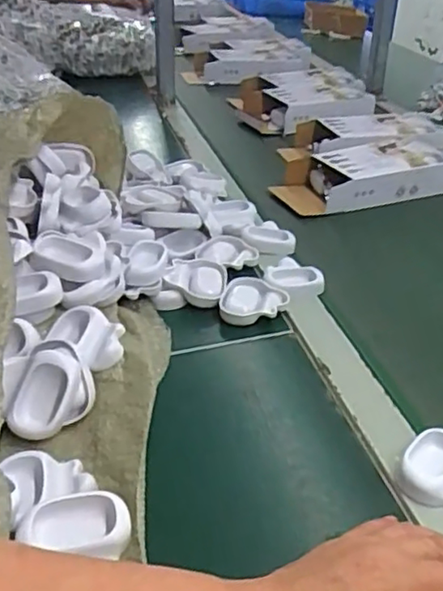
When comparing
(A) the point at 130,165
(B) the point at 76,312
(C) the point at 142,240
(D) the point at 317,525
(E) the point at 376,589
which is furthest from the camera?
(A) the point at 130,165

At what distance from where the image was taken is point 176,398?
1.606ft

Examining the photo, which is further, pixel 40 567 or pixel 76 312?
pixel 76 312

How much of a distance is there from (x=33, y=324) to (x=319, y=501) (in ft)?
0.870

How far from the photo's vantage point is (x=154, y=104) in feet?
3.504

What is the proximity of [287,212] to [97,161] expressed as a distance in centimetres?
22.9

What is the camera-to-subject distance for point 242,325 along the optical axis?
559 mm

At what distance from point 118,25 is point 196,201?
66.6cm

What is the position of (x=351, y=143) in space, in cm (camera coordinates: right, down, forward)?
(18.0, -21.1, 82.2)

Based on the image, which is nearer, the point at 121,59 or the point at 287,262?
the point at 287,262

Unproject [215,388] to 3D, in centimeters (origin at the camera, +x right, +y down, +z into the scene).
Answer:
(-0.3, 7.4, 49.7)

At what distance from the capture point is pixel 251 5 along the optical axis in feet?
6.398

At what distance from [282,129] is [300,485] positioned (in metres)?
0.702

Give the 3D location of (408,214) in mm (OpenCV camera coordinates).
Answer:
(241, -105, 757)

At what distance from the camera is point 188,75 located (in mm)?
1239

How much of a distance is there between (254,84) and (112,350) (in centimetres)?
77.4

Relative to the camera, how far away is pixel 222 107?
3.672ft

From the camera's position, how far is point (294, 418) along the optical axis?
1.539 feet

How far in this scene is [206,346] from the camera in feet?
1.793

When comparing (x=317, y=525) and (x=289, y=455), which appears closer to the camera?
(x=317, y=525)

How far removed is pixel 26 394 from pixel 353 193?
45.8 centimetres

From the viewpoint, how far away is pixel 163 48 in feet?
3.659

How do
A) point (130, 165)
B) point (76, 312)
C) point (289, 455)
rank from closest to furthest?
point (289, 455) < point (76, 312) < point (130, 165)
